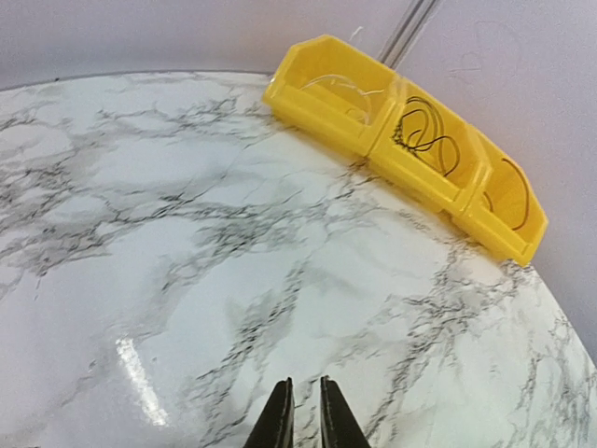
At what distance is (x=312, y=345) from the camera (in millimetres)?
184

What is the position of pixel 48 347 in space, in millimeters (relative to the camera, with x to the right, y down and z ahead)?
(-131, 60, 116)

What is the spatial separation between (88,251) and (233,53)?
33.2cm

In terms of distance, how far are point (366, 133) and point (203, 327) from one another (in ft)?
0.753

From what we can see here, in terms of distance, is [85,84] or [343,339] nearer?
[343,339]

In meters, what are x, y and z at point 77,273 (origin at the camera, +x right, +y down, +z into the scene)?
(-0.130, 0.024, 0.147)

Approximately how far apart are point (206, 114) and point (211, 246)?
15.4cm

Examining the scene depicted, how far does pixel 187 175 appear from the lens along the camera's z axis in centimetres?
22.6

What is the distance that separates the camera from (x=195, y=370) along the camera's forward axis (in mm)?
147

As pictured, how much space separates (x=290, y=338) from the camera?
0.182 m

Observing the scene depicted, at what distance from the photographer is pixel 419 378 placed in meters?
0.198

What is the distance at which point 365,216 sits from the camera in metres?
0.284

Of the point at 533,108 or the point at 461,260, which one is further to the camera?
the point at 533,108

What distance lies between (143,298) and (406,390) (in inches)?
6.97

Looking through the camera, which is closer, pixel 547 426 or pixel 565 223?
pixel 547 426

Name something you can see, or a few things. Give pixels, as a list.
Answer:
- bins [326, 98]

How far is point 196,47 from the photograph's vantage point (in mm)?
332

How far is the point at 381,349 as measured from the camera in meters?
0.202
